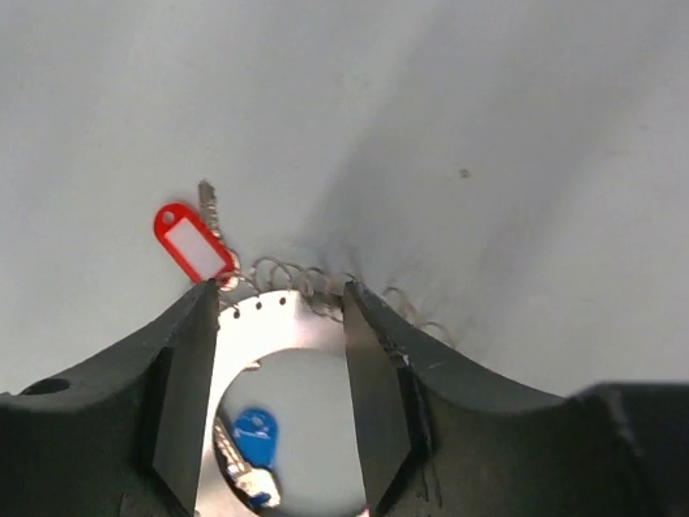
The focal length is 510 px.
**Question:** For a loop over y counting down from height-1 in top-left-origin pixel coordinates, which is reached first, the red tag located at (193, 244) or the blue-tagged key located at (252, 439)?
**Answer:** the blue-tagged key

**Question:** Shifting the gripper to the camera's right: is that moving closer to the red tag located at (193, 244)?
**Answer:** no

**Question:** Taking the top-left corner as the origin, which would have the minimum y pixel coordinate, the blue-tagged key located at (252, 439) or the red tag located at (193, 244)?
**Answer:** the red tag

